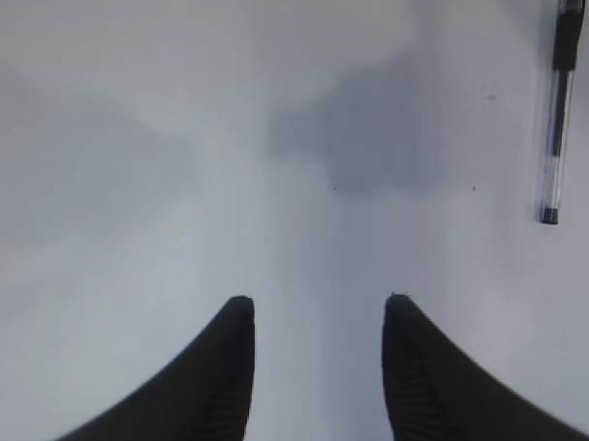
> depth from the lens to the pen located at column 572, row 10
Approximately 25.7 centimeters.
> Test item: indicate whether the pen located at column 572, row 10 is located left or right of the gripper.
Right.
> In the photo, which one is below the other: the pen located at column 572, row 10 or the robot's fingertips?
The robot's fingertips.
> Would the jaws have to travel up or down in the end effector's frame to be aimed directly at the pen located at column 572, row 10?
Up.
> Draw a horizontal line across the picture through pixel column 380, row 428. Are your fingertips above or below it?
Above.
